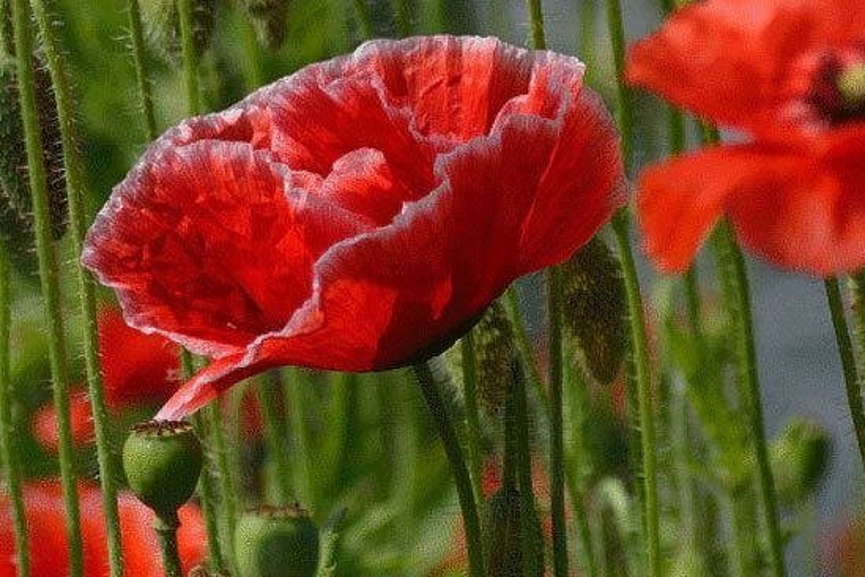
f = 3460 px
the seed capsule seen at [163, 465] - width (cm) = 1.2
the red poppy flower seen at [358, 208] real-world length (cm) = 6.5
